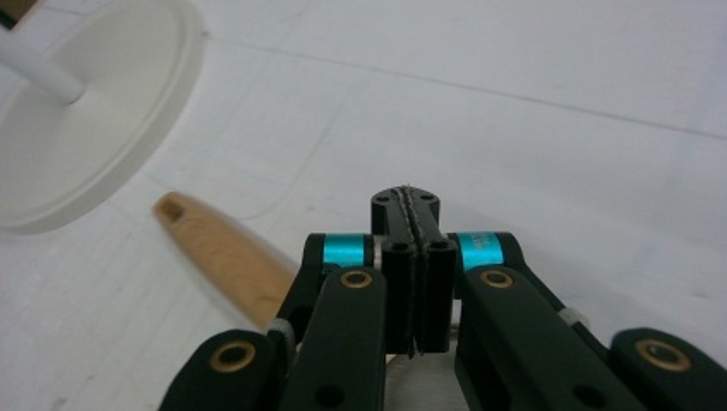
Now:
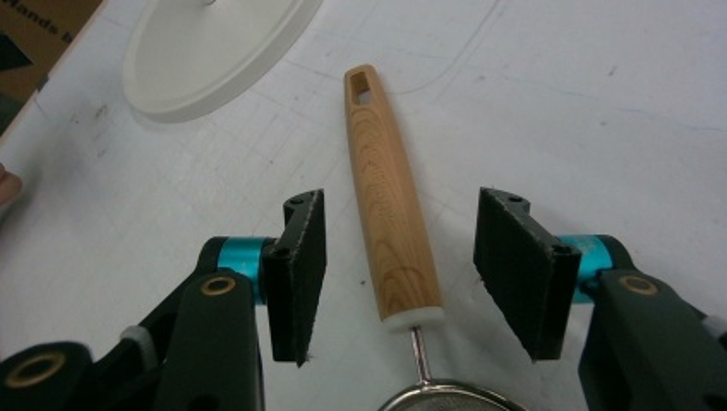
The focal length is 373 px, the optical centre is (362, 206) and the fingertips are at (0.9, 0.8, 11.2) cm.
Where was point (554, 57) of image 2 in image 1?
[370, 192]
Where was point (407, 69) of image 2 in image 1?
[249, 192]
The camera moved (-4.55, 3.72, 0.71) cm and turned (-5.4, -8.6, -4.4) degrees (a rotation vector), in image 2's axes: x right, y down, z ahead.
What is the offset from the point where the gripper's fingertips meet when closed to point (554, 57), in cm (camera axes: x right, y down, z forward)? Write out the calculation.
Match in image 1: (370, 192)
Lens distortion: small
Corrected for the turn = (370, 192) rotated by (5.4, 8.6, 4.4) degrees = (429, 159)
Parallax in x = 429 − 554 = -125 px
Pixels from centre = 429 − 362 = 67 px
Depth = (focal length × move right − pixels from centre × move ahead) / parallax = (373 × (-4.55) − 67 × 0.71) / (-125) = (-1697.15 − 47.57) / (-125) = -1744.72 / (-125) = 14.0 cm
Right of the camera = (x − centre x) × depth / focal length = (554 − 362) × 14.0 / 373 = 7.2 cm
Down from the camera = (y − centre y) × depth / focal length = (57 − 206) × 14.0 / 373 = -5.6 cm
Offset = (right, down, depth) − fingertips = (7.2, -5.6, 14.0) − (0.9, 0.8, 11.2) = (6.3, -6.4, 2.8) cm
Between the fingers? no
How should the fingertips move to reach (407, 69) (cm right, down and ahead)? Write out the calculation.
Match in image 1: (249, 192)
Lens distortion: small
Corrected for the turn = (249, 192) rotated by (5.4, 8.6, 4.4) degrees = (310, 151)
Parallax in x = 310 − 407 = -97 px
Pixels from centre = 310 − 362 = -52 px
Depth = (focal length × move right − pixels from centre × move ahead) / parallax = (373 × (-4.55) − (-52) × 0.71) / (-97) = (-1697.15 − (-36.92)) / (-97) = -1660.23 / (-97) = 17.1 cm
Right of the camera = (x − centre x) × depth / focal length = (407 − 362) × 17.1 / 373 = 2.1 cm
Down from the camera = (y − centre y) × depth / focal length = (69 − 206) × 17.1 / 373 = -6.3 cm
Offset = (right, down, depth) − fingertips = (2.1, -6.3, 17.1) − (0.9, 0.8, 11.2) = (1.2, -7.1, 5.9) cm
Between the fingers? no
